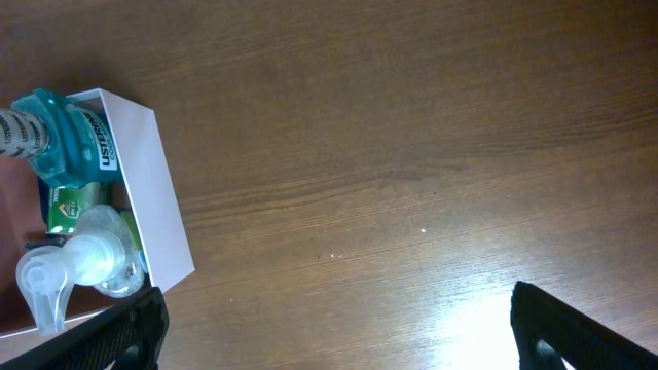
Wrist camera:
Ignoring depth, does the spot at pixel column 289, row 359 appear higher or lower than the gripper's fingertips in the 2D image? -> In the 2D image, the spot at pixel column 289, row 359 appears lower than the gripper's fingertips.
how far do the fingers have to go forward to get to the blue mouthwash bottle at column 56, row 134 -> About 165 millimeters along the axis.
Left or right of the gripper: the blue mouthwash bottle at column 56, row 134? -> Looks like left.
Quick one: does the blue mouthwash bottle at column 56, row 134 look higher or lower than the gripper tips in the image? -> In the image, the blue mouthwash bottle at column 56, row 134 appears higher than the gripper tips.
